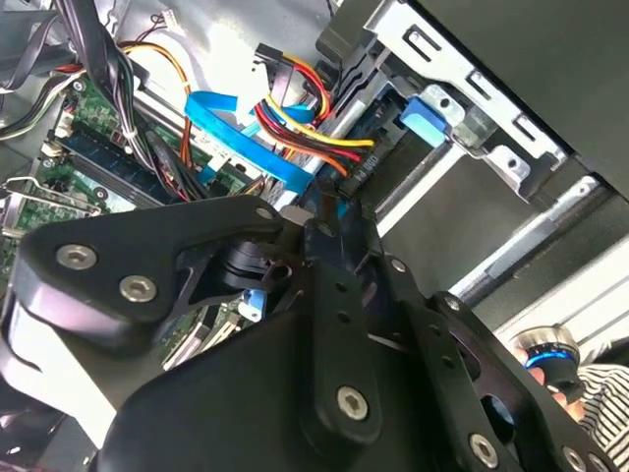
Point (369, 274) and point (227, 443): which is further from the camera?
[A] point (227, 443) [B] point (369, 274)
B
Distance, point (547, 214) to point (369, 274)?
[A] 7.6 centimeters [B] 4.5 centimeters
A
i need the depth for point (252, 81)
[A] 15.0 centimeters [B] 8.6 centimeters [C] 4.9 centimeters
A
